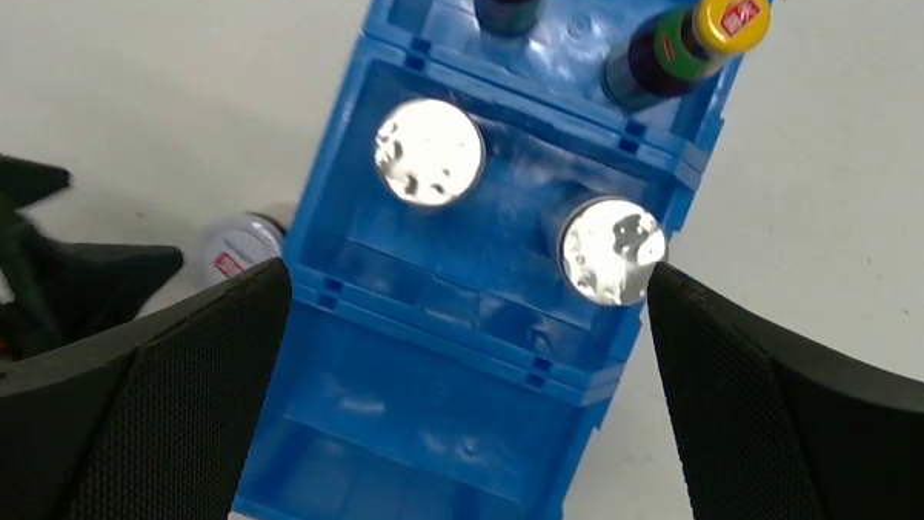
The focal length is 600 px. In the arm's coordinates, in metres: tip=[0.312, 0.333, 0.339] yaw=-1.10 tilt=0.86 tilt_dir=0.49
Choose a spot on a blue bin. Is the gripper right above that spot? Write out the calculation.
Blue bin: at (462, 446)
Spot straight below the gripper: (496, 219)
Gap right in the image: about -0.026 m
Gap up in the image: about -0.182 m
Image right, in the arm's axes = (cos(yaw), sin(yaw)) = (cos(-1.10), sin(-1.10)) = (0.454, -0.891)
Image up, in the arm's axes = (-sin(yaw), cos(yaw)) = (0.891, 0.454)
Move = gap right * image right + gap up * image up = -0.026 * (0.454, -0.891) + (-0.182) * (0.891, 0.454) = (-0.174, -0.059) m
Target = tip + move = (0.312, 0.333) + (-0.174, -0.059) = (0.138, 0.274) m
Length of the move = sqrt((-0.174)^2 + (-0.059)^2) = 0.184 m
Lined up (within 0.02 m)? 0.184 >= 0.02, so no
